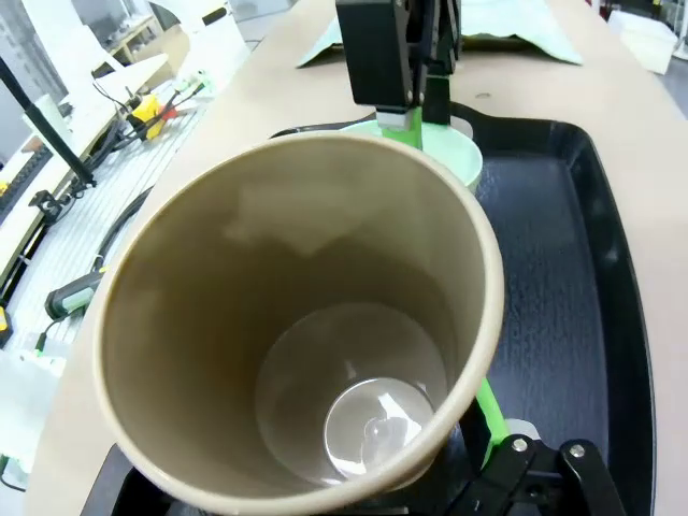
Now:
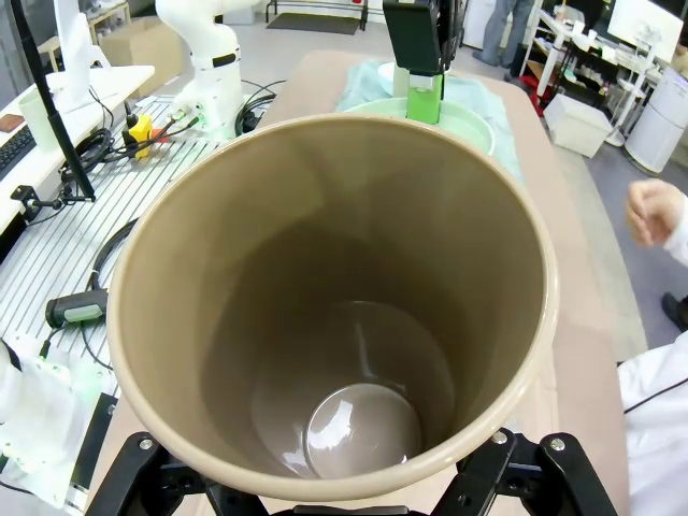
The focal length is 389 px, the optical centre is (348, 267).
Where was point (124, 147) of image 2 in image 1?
[133, 131]
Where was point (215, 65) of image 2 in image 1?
[206, 24]
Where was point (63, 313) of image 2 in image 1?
[62, 302]
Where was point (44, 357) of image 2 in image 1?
[40, 351]
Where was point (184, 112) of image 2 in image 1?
[188, 82]
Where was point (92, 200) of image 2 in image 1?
[93, 185]
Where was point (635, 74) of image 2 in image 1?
out of view
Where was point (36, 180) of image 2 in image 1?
[52, 183]
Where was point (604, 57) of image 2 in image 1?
out of view
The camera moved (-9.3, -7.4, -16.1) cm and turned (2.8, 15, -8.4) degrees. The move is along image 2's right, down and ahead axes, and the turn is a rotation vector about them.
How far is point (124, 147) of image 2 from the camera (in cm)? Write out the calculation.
In image 1: (133, 131)
Lens distortion: too large to triangulate
Depth by eye ≈ 79.3 cm
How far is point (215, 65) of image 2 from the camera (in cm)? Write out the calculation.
In image 1: (206, 24)
Lens distortion: too large to triangulate
Depth by eye ≈ 76.8 cm
